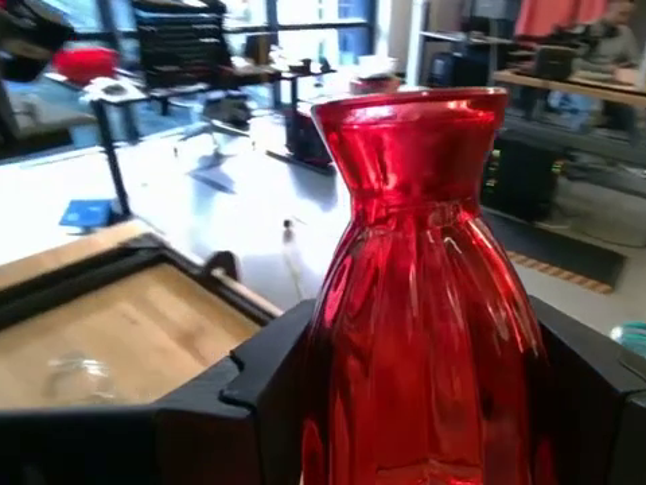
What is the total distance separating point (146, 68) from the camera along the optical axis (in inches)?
83.65

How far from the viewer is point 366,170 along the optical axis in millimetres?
78

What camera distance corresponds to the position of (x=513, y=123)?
2.82 metres

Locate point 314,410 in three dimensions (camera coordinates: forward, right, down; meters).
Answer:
(0.084, -0.001, 0.032)

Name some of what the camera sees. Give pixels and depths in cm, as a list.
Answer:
- red ribbed vase (425, 282): 7.5 cm

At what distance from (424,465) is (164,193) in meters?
3.23

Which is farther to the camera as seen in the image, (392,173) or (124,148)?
(124,148)

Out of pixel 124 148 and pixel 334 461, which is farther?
pixel 124 148

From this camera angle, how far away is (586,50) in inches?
109.57

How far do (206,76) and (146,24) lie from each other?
1.251 ft

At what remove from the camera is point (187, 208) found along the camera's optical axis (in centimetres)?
291.6

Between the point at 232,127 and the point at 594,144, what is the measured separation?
2.87 metres

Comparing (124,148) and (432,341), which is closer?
(432,341)

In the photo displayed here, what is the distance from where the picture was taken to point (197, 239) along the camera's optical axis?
2.58 m

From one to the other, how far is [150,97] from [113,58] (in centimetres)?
63.9

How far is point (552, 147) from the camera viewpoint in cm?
257.3

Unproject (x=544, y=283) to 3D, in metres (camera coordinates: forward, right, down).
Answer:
(2.144, 1.149, 0.213)

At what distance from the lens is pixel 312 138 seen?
3395mm
